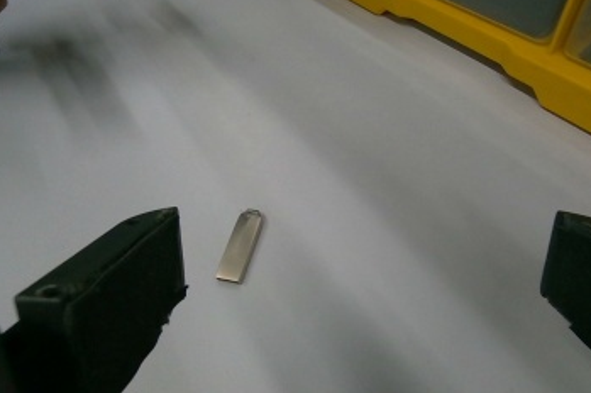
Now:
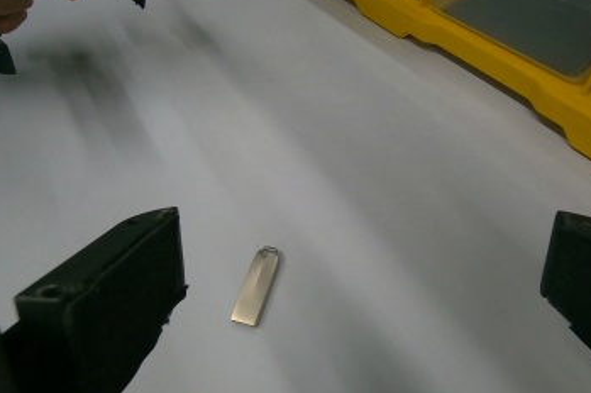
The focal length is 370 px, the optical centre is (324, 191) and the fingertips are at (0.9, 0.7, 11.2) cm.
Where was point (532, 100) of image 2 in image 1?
[503, 64]
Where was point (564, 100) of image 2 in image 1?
[533, 61]
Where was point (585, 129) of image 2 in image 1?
[553, 87]
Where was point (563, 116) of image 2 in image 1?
[532, 76]
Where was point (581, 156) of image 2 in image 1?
[551, 114]
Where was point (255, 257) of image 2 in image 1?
[238, 220]
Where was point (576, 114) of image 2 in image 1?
[545, 73]
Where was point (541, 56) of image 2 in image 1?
[509, 21]
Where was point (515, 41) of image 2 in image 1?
[485, 8]
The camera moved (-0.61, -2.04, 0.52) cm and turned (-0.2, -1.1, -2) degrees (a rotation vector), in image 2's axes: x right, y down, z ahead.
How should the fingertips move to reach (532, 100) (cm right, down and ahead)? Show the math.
Same point in image 1: (503, 64)
Lens distortion: small
Corrected for the turn = (503, 64) rotated by (0.2, 1.1, 2) degrees = (516, 68)
Shift in y = 68 - 100 = -32 px
Pixels from centre = 68 - 191 = -123 px
Depth = (focal length * move down - pixels from centre * move ahead) / shift = (370 * (-2.04) - (-123) * 0.52) / (-32) = (-754.8 - (-63.96)) / (-32) = -690.84 / (-32) = 21.6 cm
Right of the camera: about 12.3 cm
Down from the camera: about -5.3 cm
From the fingertips = (right, down, depth) - fingertips = (12.3, -5.3, 21.6) - (0.9, 0.7, 11.2) = (11.4, -6.0, 10.4) cm
Between the fingers? no
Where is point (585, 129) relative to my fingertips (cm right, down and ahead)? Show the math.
Same point in image 1: (553, 87)
Lens distortion: small
Corrected for the turn = (553, 87) rotated by (0.2, 1.1, 2) degrees = (567, 93)
Shift in y = 93 - 129 = -36 px
Pixels from centre = 93 - 191 = -98 px
Depth = (focal length * move down - pixels from centre * move ahead) / shift = (370 * (-2.04) - (-98) * 0.52) / (-36) = (-754.8 - (-50.96)) / (-36) = -703.84 / (-36) = 19.6 cm
Right of the camera: about 14.0 cm
Down from the camera: about -3.3 cm
From the fingertips = (right, down, depth) - fingertips = (14.0, -3.3, 19.6) - (0.9, 0.7, 11.2) = (13.1, -4.0, 8.4) cm
Between the fingers? no
